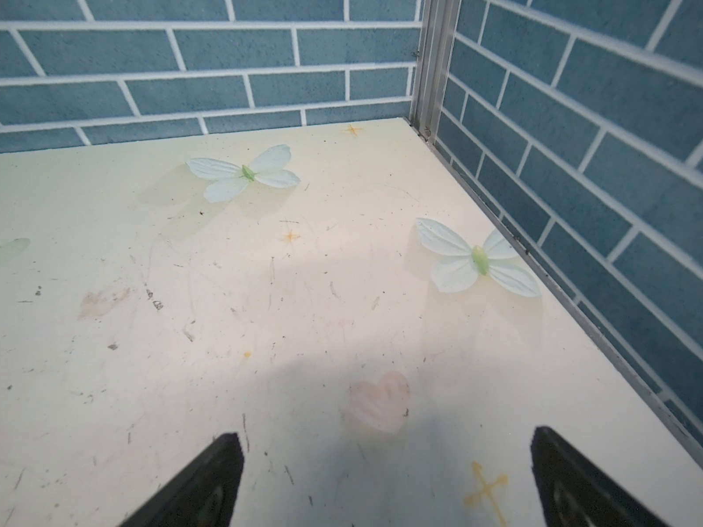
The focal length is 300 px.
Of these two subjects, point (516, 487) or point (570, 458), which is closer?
point (570, 458)

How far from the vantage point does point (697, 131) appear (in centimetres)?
16.4

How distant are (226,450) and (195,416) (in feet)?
0.31

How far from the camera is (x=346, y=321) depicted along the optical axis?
20.5cm

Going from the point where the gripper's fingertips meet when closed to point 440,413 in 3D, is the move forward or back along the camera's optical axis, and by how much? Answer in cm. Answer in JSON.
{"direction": "forward", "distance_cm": 7.2}

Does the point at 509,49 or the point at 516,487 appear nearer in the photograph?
the point at 516,487

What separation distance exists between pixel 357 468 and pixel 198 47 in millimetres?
393

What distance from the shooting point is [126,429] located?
16.3 centimetres

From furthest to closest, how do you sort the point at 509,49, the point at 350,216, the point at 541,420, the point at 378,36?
the point at 378,36 > the point at 509,49 > the point at 350,216 > the point at 541,420

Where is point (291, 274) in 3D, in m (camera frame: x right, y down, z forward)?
(-0.045, 0.008, 0.232)

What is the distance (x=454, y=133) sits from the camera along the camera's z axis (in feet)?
1.36

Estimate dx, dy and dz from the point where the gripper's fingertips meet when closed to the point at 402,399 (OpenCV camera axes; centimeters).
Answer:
(2.1, 2.1, 7.8)

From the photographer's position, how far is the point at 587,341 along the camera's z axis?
19.9cm

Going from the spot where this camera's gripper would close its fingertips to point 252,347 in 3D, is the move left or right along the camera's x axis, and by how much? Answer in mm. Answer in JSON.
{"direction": "left", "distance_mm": 71}

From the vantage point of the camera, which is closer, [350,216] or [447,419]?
[447,419]

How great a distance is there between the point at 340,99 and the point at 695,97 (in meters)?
0.33

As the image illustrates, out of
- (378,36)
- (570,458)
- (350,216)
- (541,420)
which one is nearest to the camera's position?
(570,458)

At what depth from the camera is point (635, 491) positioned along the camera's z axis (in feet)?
0.46

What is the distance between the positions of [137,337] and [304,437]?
0.12m

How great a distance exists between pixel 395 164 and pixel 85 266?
0.961 feet

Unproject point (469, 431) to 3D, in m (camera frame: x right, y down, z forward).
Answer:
(0.066, 0.088, 0.159)

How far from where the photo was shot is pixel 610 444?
15.4 centimetres

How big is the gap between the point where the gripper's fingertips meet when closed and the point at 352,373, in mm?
89

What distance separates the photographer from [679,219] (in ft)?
0.58

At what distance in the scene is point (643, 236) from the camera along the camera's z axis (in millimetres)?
201

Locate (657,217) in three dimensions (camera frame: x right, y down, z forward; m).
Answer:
(0.215, -0.031, 0.191)

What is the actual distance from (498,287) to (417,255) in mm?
69
